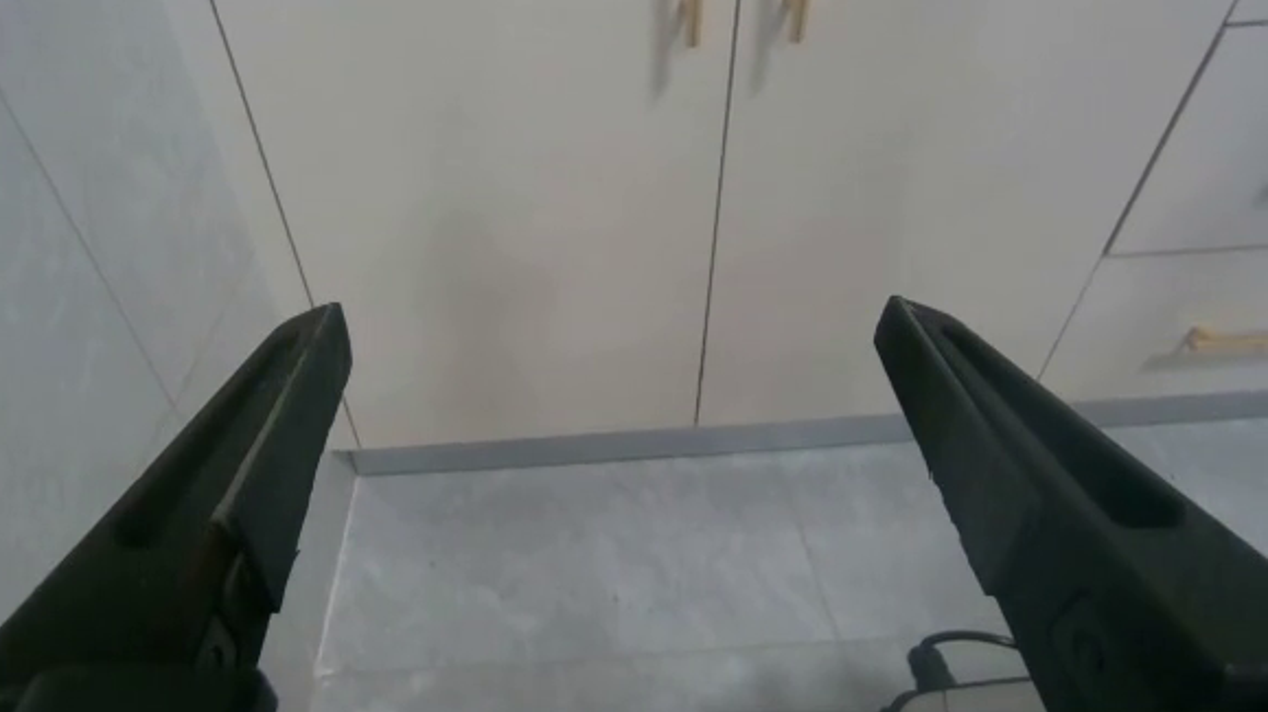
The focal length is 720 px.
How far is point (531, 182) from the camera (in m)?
0.659
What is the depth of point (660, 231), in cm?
70.3
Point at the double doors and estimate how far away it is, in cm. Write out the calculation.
Location: (524, 174)
Edge pixels: (281, 200), (1124, 200)
Size in pixels = 1124 - 281 = 843 px
Physical size: about 83.0 cm
Depth = focal length * physical size / size in pixels = 720 * 83.0 / 843 = 70.9 cm
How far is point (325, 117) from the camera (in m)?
0.607
